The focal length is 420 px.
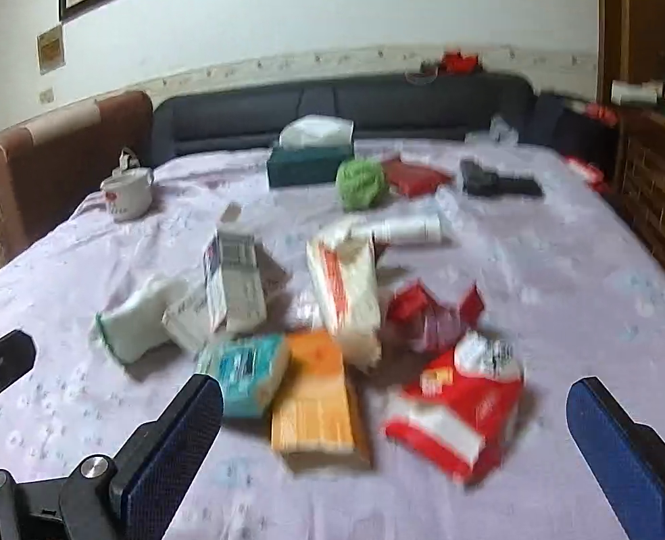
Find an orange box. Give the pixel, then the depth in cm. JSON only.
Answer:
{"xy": [319, 411], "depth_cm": 23.4}

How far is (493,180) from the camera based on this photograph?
0.566 metres

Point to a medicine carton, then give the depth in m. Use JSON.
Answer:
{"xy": [234, 286], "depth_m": 0.309}

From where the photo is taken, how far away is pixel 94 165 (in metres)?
1.722

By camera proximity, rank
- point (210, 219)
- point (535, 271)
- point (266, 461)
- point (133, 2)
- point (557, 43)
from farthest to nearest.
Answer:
point (133, 2) > point (557, 43) > point (210, 219) > point (535, 271) > point (266, 461)

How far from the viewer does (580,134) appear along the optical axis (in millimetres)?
1181

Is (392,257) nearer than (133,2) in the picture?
Yes

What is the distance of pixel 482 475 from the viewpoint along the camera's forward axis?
0.665 ft

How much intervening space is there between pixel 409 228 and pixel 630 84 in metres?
1.252

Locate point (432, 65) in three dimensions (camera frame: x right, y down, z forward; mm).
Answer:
(410, -887, 1601)

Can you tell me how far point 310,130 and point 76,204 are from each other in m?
1.518

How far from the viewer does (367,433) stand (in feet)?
0.799

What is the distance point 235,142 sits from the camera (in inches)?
70.07

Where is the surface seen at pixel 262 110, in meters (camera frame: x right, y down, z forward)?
(-0.325, -0.695, 1.725)

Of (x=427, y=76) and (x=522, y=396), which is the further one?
(x=427, y=76)

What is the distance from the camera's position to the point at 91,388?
29.2cm

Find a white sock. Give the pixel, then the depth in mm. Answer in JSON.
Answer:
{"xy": [136, 323], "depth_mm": 303}

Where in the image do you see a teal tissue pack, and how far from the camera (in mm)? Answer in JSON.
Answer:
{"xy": [244, 374], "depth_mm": 250}

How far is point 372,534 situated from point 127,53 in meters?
2.584

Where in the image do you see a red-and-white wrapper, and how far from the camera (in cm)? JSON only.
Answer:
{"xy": [457, 411], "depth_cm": 21.7}

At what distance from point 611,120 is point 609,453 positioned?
151.5cm

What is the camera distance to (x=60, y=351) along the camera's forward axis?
0.336 metres
